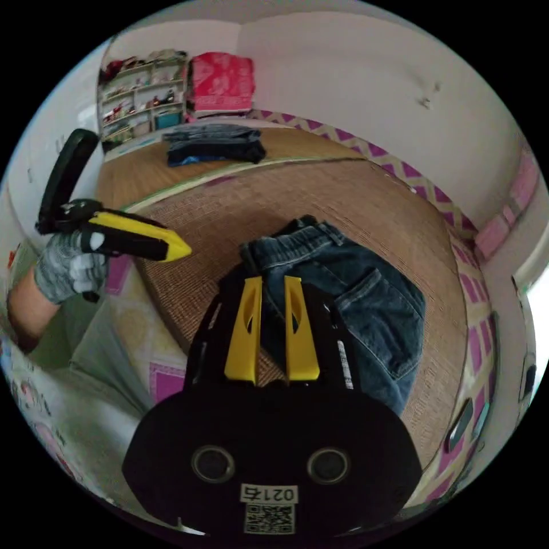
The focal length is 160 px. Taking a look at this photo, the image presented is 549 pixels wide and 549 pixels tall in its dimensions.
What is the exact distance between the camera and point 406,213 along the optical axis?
2.395 feet

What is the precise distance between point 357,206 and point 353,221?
0.142 m

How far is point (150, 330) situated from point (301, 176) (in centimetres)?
75.1

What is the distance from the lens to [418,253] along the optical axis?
509mm

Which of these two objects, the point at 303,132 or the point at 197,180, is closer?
the point at 197,180

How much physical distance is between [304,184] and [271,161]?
25.7 cm

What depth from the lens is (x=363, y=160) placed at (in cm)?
132.2

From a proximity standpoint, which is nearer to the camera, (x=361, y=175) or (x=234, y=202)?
(x=234, y=202)

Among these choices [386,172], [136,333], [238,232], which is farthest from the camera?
[386,172]

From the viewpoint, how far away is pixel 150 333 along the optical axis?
0.754 feet

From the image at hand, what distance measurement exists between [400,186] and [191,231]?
67.92 inches

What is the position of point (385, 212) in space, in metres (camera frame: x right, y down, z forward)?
(0.514, -0.313, 0.634)

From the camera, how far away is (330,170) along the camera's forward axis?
0.780m

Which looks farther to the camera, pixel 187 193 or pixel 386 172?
pixel 386 172

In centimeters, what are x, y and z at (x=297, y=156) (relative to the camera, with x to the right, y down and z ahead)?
(12.2, -72.6, 81.1)

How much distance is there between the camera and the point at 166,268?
0.960 ft

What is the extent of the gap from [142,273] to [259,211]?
0.339 meters

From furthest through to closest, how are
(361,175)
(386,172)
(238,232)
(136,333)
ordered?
(386,172) > (361,175) > (238,232) > (136,333)

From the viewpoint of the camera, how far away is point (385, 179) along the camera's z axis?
1.085m

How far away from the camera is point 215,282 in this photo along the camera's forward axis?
0.984 ft

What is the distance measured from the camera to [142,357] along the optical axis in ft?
0.673

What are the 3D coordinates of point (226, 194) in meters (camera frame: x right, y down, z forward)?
(-0.159, -0.268, 0.463)

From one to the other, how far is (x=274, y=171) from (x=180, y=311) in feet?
2.123
